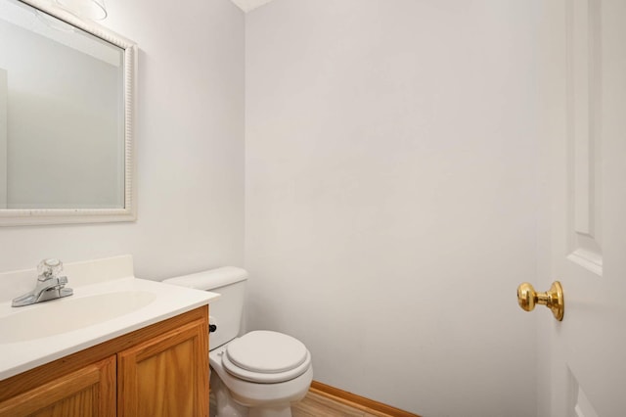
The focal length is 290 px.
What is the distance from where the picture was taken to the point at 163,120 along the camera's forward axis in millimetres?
1473

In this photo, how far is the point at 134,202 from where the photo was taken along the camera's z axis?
4.34 ft

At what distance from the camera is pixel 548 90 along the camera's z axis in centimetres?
58

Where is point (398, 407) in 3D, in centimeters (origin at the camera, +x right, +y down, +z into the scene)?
(45, 105, 150)

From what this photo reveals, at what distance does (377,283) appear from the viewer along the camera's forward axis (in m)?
1.56

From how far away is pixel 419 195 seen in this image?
146 cm

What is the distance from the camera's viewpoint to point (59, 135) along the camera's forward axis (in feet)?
3.62

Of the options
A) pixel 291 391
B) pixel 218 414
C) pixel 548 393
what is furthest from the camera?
pixel 218 414

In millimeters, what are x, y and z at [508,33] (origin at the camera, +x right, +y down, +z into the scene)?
(861, -771, 1263)

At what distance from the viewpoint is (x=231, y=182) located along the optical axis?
1.88 meters

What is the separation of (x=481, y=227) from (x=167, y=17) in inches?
74.2

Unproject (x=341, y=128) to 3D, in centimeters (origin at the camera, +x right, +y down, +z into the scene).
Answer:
(17, -46, 166)

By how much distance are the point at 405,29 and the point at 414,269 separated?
1.25 metres

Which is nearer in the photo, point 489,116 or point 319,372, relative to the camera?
point 489,116

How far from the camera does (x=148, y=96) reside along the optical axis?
140 cm

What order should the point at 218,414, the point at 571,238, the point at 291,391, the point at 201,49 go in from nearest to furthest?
the point at 571,238
the point at 291,391
the point at 218,414
the point at 201,49

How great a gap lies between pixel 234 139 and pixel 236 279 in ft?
3.02

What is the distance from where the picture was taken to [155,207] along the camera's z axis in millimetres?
1428

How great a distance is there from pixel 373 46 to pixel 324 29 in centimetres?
35

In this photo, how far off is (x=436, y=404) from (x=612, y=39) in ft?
5.31

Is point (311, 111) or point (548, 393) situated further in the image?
point (311, 111)

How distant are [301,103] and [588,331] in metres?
1.69

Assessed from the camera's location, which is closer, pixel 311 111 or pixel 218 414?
pixel 218 414
